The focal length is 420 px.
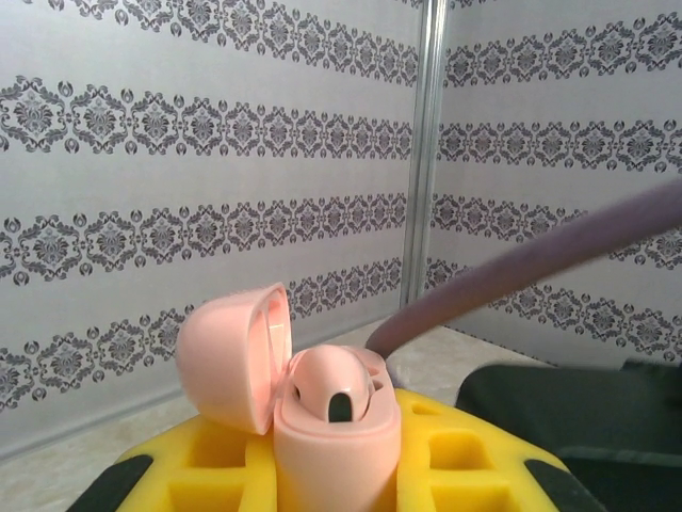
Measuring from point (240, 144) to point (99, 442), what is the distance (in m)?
0.396

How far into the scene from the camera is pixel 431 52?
2.555 feet

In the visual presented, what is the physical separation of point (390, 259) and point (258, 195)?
0.350 meters

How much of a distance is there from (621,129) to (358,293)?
1.625ft

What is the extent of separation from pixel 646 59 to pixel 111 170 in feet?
2.331

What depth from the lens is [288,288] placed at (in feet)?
2.239

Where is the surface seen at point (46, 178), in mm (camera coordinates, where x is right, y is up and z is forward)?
(-295, 83, 425)

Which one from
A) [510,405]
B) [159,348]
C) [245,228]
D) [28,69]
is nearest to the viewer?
[510,405]

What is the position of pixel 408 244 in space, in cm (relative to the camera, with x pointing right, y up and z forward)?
(15.6, 3.1, 87.8)

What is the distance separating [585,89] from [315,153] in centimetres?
42.1

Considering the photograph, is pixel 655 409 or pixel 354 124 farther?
pixel 354 124

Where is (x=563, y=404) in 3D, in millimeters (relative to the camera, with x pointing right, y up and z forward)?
(53, -34, 96)

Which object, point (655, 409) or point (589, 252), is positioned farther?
point (655, 409)

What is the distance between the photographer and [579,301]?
0.679 m

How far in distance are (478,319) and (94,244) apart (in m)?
0.664

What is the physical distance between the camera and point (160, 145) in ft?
1.636

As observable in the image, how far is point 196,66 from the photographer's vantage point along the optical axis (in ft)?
1.669

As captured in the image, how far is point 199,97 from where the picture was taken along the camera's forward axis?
520 mm

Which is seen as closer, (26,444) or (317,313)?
(26,444)

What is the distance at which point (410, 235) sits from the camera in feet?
2.860

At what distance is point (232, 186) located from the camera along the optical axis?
1.893ft

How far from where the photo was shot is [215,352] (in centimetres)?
6.3

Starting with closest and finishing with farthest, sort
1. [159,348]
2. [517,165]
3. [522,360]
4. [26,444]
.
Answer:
[26,444]
[159,348]
[522,360]
[517,165]
